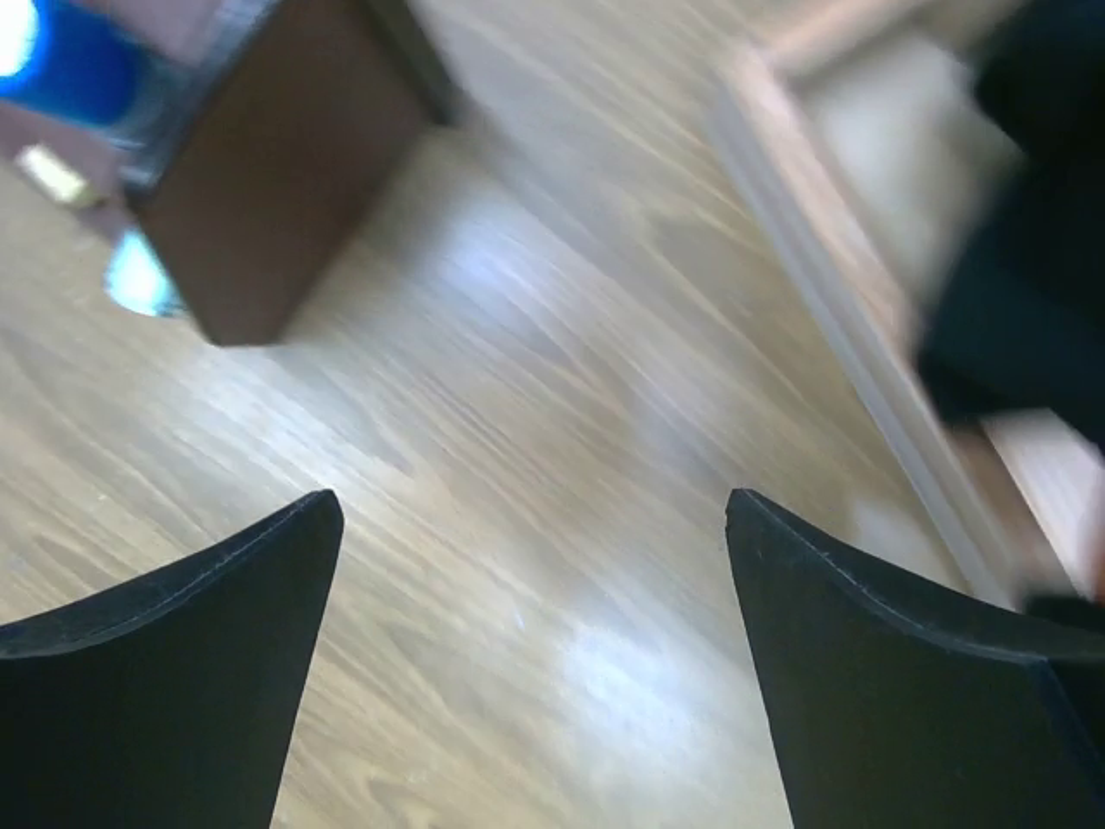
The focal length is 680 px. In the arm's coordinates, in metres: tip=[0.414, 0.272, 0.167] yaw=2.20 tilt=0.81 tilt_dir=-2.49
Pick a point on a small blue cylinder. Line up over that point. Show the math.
Small blue cylinder: at (82, 69)
Spot straight below the gripper: (551, 442)
Offset right in the image ~ -0.109 m
Offset up in the image ~ 0.104 m
Image right, in the arm's axes = (cos(yaw), sin(yaw)) = (cos(2.20), sin(2.20)) = (-0.589, 0.808)
Image up, in the arm's axes = (-sin(yaw), cos(yaw)) = (-0.808, -0.589)
Move = offset right * image right + offset up * image up = -0.109 * (-0.589, 0.808) + 0.104 * (-0.808, -0.589) = (-0.020, -0.149) m
New position = tip + move = (0.414, 0.272) + (-0.020, -0.149) = (0.394, 0.123) m
Length of the move = sqrt((-0.020)**2 + (-0.149)**2) = 0.150 m
Lined up to begin with (within 0.02 m)? 0.150 >= 0.02, so no
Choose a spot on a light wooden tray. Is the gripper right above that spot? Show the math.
Light wooden tray: at (860, 154)
Spot straight below the gripper: (551, 442)
Offset right in the image ~ 0.129 m
Offset up in the image ~ 0.120 m
Image right, in the arm's axes = (cos(yaw), sin(yaw)) = (cos(2.20), sin(2.20)) = (-0.589, 0.808)
Image up, in the arm's axes = (-sin(yaw), cos(yaw)) = (-0.808, -0.589)
Move = offset right * image right + offset up * image up = 0.129 * (-0.589, 0.808) + 0.120 * (-0.808, -0.589) = (-0.173, 0.034) m
New position = tip + move = (0.414, 0.272) + (-0.173, 0.034) = (0.241, 0.306) m
Length of the move = sqrt((-0.173)**2 + 0.034**2) = 0.176 m
Lined up (within 0.02 m)? 0.176 >= 0.02, so no
